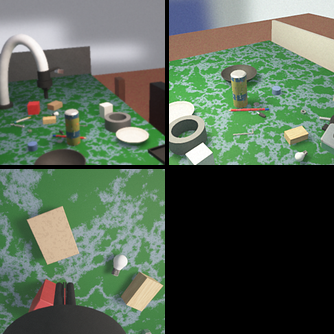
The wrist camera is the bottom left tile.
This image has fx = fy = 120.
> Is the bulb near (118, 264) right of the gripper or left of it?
right
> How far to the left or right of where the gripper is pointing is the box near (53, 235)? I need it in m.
left: 0.014 metres
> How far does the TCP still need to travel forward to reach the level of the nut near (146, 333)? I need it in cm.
6.2 centimetres
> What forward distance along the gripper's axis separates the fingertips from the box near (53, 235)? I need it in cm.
4.3 centimetres
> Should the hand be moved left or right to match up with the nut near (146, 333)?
right
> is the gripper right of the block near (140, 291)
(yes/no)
no
